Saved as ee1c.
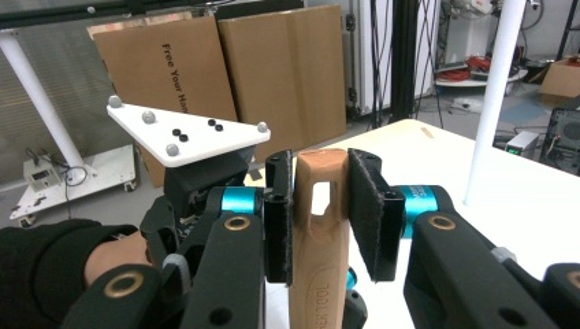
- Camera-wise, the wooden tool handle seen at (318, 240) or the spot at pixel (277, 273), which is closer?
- the spot at pixel (277, 273)
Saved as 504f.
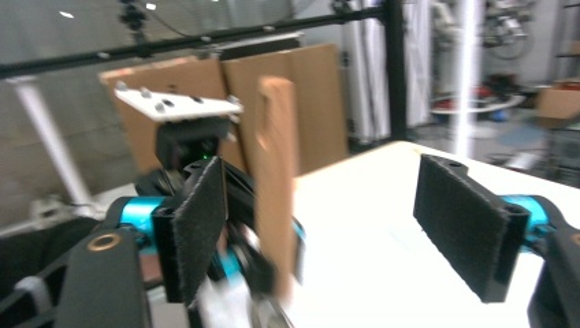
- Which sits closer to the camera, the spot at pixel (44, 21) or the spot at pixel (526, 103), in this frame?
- the spot at pixel (44, 21)
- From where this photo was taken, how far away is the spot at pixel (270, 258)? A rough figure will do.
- 15 centimeters
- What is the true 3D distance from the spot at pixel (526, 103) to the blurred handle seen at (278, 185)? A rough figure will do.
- 339 centimeters
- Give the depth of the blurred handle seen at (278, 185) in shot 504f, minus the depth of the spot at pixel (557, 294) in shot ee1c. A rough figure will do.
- 8 centimeters
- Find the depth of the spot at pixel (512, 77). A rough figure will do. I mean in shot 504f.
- 292 centimeters
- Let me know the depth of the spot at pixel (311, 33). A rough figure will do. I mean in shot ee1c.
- 180 centimeters
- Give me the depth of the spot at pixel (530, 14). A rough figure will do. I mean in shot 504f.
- 273 centimeters
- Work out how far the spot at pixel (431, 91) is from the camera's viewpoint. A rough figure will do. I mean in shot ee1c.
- 247 centimeters
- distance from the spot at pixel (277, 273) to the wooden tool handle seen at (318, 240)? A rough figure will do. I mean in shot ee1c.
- 3 centimeters
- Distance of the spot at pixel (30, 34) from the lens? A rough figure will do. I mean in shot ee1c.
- 181 centimeters
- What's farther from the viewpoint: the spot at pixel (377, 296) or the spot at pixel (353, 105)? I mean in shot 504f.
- the spot at pixel (353, 105)
